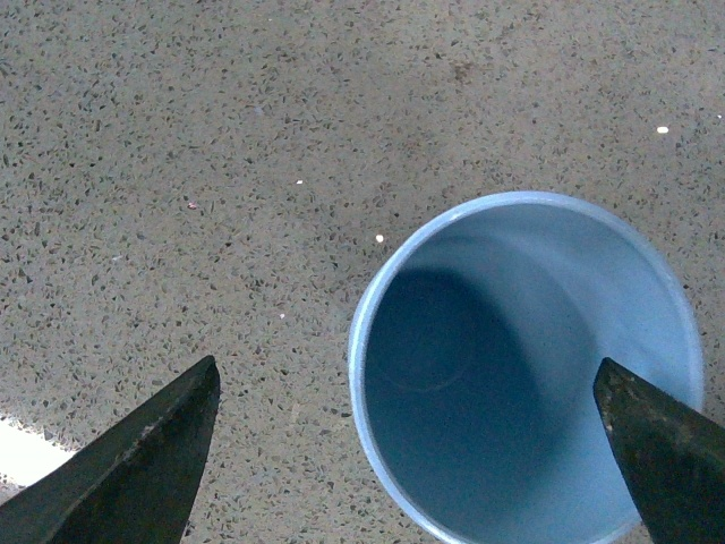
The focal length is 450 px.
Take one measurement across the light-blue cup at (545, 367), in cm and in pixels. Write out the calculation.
Physical size ~ 7.4 cm
Edge pixels: (349, 367), (701, 367)
Apparent size = 701 - 349 = 352 px
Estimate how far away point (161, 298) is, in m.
0.183
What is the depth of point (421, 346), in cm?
19.0
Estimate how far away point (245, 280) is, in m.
0.187
